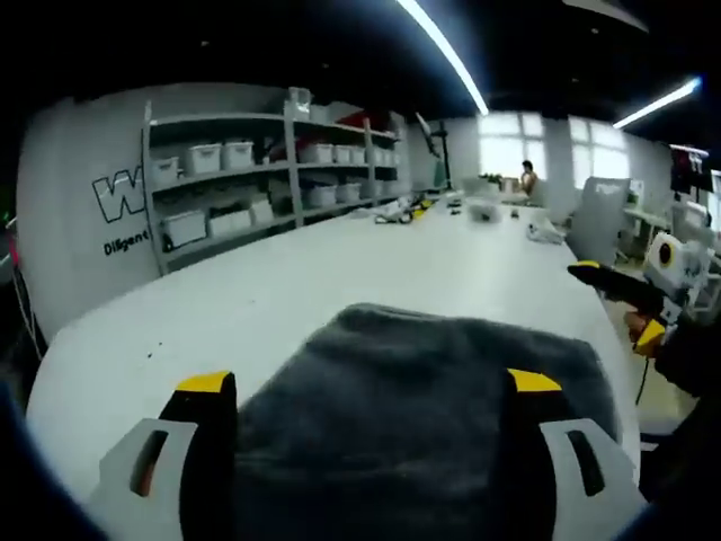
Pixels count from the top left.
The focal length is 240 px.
[request] Can you tell how far the grey folded towel at pixel x=427, y=417 is from the camera in mm? Digits only.
[reply] 160
[request] The grey folded towel at pixel x=427, y=417 from the white worktop at pixel x=282, y=281, distance in mm? Digits only.
[reply] 421
[request] Distance of the white worktop at pixel x=282, y=281 from the lens in mm? Digits only.
[reply] 501
[request] Which has the larger depth value, the spot at pixel x=330, y=115 or the spot at pixel x=426, y=365?
[reply] spot at pixel x=330, y=115
[request] What's the camera depth reading for the spot at pixel x=197, y=106 in mm? Digits only.
[reply] 1699
[request] The spot at pixel x=443, y=407 — depth in mm? Digits only.
[reply] 166
